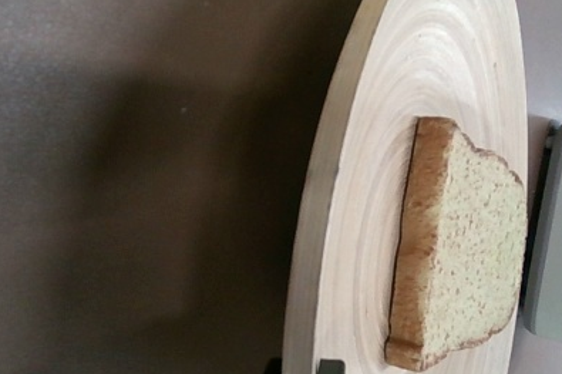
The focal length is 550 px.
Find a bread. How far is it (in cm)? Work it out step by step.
Position in the image: (457, 276)
Edges: (448, 353), (473, 147)
Apparent size = √((473 - 448)² + (353 - 147)²) = 208 px
Physical size ≈ 10.3 cm
Depth = focal length · physical size / apparent size = 550 · 10.3 / 208 = 27.2 cm
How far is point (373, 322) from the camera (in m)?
0.24
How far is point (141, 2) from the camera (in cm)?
14.8
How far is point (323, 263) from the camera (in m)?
0.13
